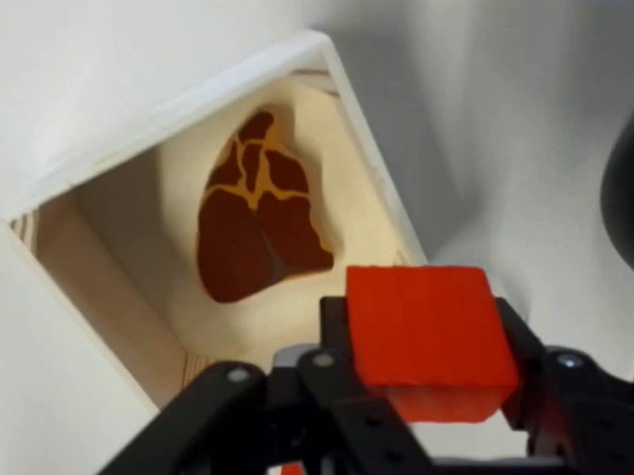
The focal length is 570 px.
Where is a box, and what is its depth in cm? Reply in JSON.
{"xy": [113, 230], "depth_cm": 26.4}
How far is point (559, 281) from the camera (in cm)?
31.0
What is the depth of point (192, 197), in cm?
26.2
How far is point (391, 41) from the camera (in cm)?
24.5
